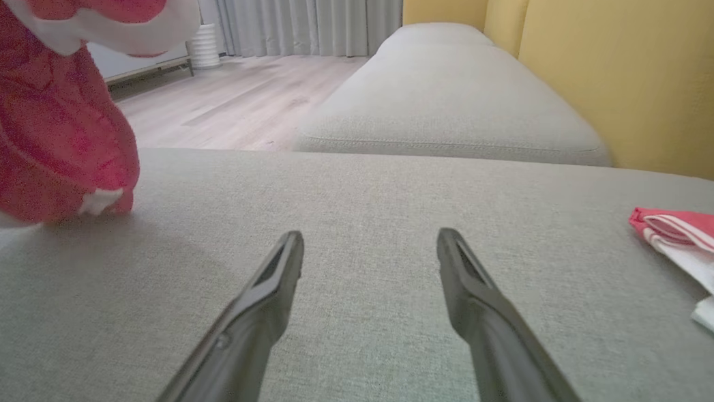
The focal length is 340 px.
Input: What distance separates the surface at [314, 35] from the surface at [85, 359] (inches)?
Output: 153.7 inches
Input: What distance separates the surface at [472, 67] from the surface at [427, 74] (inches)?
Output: 6.3 inches
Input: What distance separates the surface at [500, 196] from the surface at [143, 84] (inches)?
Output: 125.2 inches
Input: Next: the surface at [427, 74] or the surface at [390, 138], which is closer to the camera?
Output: The surface at [390, 138]
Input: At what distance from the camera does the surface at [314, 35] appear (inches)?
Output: 142.3 inches
